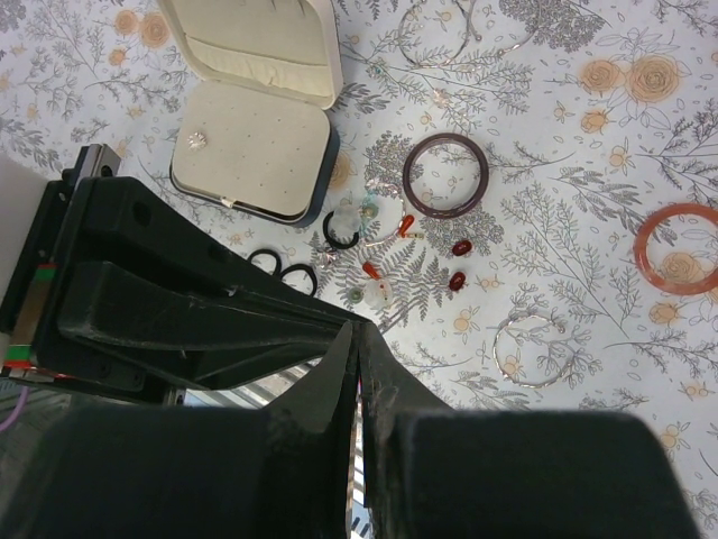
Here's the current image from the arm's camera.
What's the depth to pixel (51, 29) (cm)? A rough figure will do. Write numbers in words. Answer: Fifty-one centimetres
What is the distance between pixel (72, 145) and pixel (122, 162), measured point to point (cm)? A rough figure will do. Write numbers in words. Answer: Eight centimetres
Say the depth of pixel (287, 131). In cm, please. A rough figure will do. Write numbers in words. Answer: Forty-one centimetres
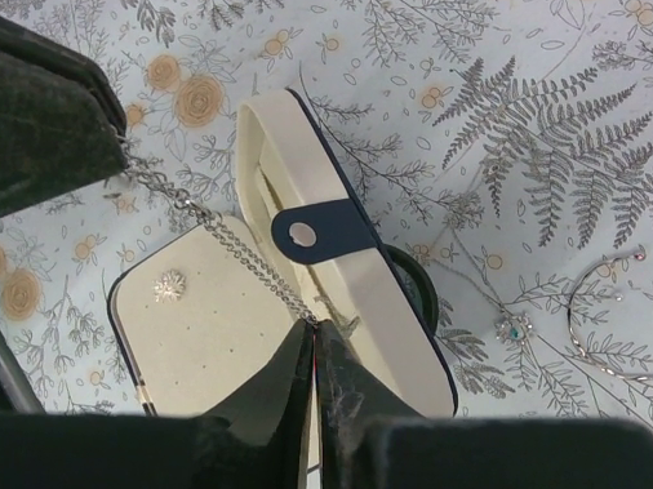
What's the depth to pixel (562, 116) (cm)? A rough figure will do. Write numbers in words. Answer: Twenty-nine centimetres
What is the distance between pixel (152, 379) and pixel (351, 236), measured point to point (cm)? A rough figure will do. Write numbers in words. Answer: Eighteen centimetres
Say the depth of pixel (70, 132). In cm, please. A rough figure will do. Write numbers in words. Answer: Seven centimetres
